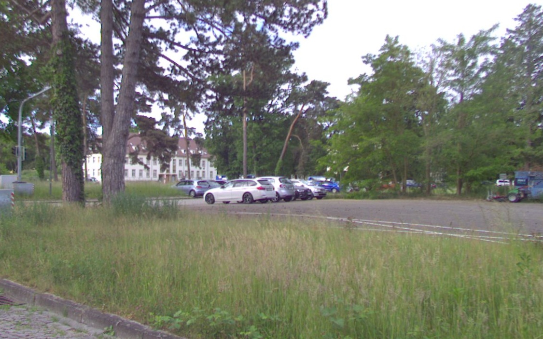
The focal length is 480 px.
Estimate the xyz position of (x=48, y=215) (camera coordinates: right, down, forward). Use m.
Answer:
(-5.48, 1.10, 11.27)

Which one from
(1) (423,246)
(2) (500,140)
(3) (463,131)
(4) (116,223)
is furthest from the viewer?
(2) (500,140)

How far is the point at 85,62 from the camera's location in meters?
21.7

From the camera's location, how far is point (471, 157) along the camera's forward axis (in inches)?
1182

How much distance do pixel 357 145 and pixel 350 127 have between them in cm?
224

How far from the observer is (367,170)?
3442 cm

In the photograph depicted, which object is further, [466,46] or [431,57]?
[431,57]

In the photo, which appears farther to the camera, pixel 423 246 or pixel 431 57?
pixel 431 57

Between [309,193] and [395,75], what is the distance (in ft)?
29.3

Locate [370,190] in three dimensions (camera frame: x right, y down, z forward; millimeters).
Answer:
(6852, 1398, 35130)

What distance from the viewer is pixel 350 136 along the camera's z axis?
106 ft

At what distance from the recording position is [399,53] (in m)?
33.1

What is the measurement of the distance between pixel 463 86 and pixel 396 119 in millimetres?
4449

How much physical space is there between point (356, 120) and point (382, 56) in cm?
433

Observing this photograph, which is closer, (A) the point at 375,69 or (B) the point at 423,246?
(B) the point at 423,246

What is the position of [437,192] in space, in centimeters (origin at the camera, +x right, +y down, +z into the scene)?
(1187, 157, 3691)

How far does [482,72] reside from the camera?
1203 inches

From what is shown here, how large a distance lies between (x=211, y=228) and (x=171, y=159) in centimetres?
3277

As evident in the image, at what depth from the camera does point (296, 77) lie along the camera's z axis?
16172 mm

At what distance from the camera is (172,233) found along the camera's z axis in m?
9.55

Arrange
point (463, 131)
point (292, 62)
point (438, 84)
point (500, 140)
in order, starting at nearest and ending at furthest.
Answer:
1. point (292, 62)
2. point (463, 131)
3. point (500, 140)
4. point (438, 84)

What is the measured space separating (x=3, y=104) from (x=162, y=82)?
77.8 feet

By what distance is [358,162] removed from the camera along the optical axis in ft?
100
